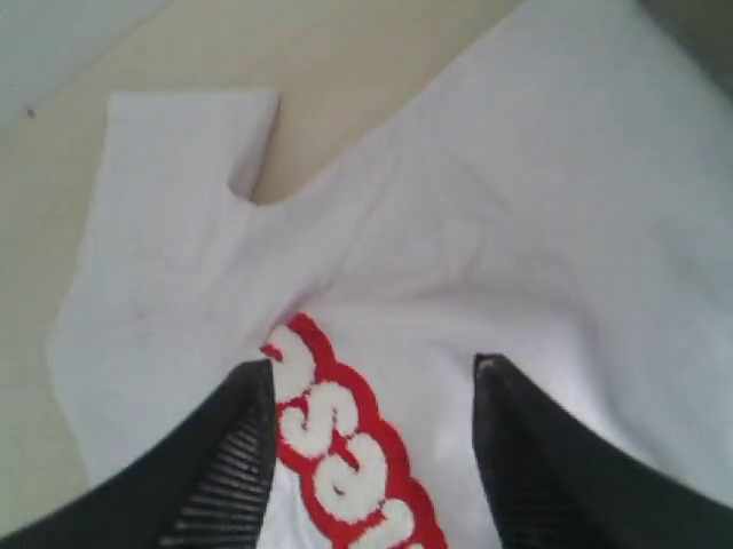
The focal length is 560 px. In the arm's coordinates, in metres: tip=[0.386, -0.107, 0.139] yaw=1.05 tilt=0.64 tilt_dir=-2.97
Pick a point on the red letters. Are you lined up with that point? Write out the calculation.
Red letters: pixel (345, 456)
Where the gripper would land if it went straight down: (514, 354)
Offset right in the picture ≈ -0.086 m
Offset up in the picture ≈ -0.053 m
Picture right, in the arm's axes = (cos(yaw), sin(yaw)) = (cos(1.05), sin(1.05)) = (0.498, 0.867)
Picture up, in the arm's axes = (-sin(yaw), cos(yaw)) = (-0.867, 0.498)
Move = offset right · picture right + offset up · picture up = -0.086 · (0.498, 0.867) + (-0.053) · (-0.867, 0.498) = (0.003, -0.101) m
Goal = tip + move = (0.386, -0.107) + (0.003, -0.101) = (0.389, -0.208) m
Length of the move = √(0.003² + (-0.101)²) = 0.101 m
Lined up (within 0.02 m)? 0.101 ≥ 0.02, so no
